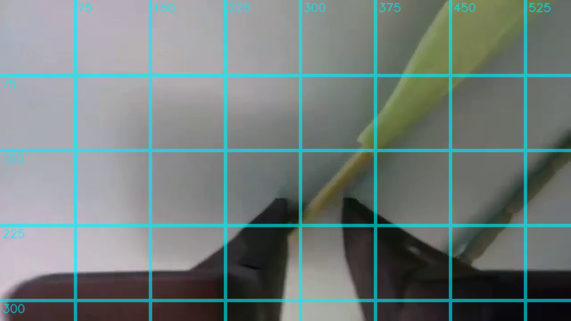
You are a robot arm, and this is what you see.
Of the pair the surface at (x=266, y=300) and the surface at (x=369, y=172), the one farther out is the surface at (x=369, y=172).
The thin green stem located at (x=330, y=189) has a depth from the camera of 101 mm.
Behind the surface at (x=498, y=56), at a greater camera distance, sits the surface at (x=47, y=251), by 28 mm.
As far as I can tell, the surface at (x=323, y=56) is 93 mm from the camera.
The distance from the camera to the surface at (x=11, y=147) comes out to 107 mm.
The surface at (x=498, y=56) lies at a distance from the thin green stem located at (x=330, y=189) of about 67 mm.
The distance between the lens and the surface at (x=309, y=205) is 104 mm.
